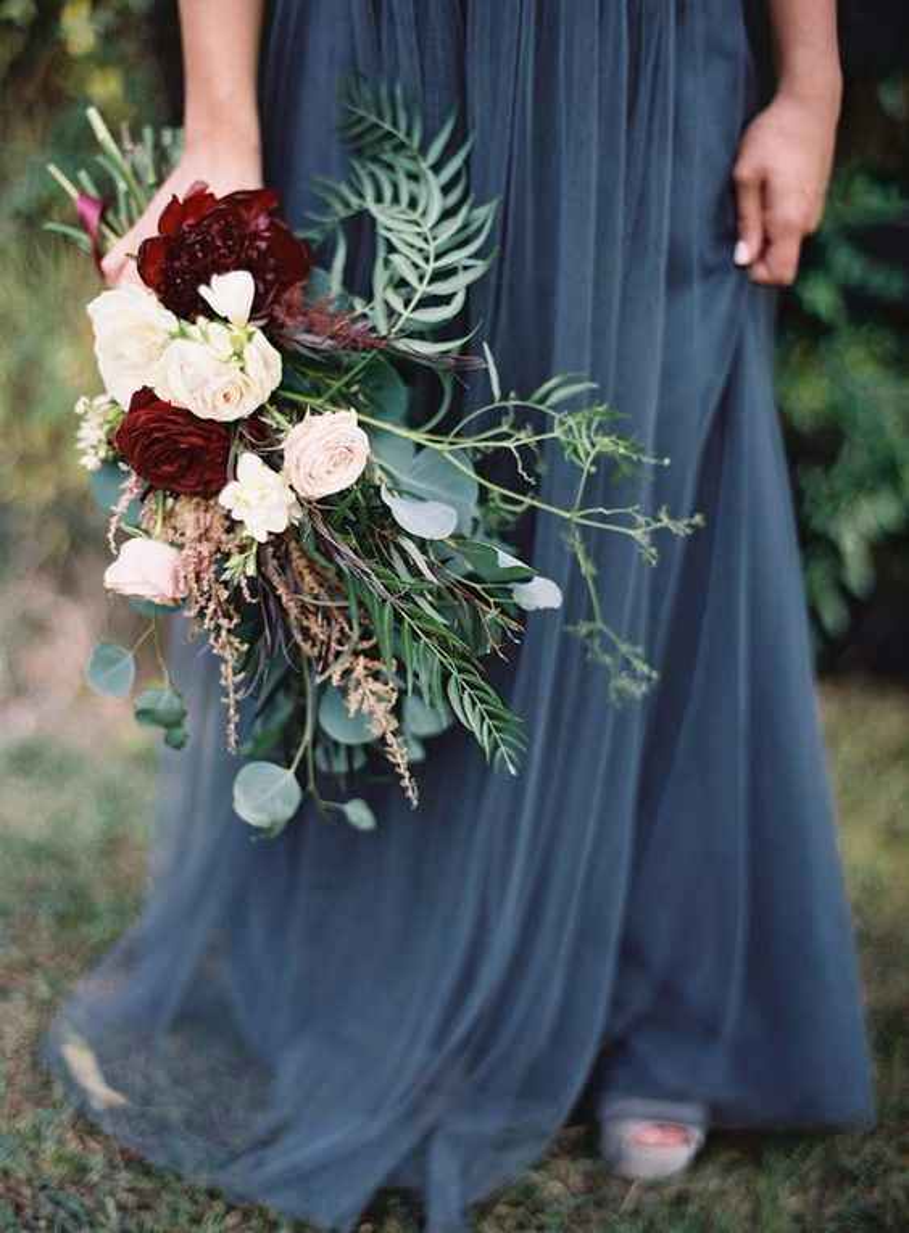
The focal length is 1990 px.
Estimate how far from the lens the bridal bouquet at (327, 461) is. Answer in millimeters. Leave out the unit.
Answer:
1303
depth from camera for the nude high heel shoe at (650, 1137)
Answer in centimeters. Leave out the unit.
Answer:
159.1
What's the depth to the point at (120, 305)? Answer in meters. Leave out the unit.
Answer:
1.343
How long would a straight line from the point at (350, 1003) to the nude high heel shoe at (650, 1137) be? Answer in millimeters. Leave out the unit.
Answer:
265
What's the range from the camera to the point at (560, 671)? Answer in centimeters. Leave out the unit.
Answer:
155.5
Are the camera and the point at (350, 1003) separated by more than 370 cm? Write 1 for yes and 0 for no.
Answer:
0
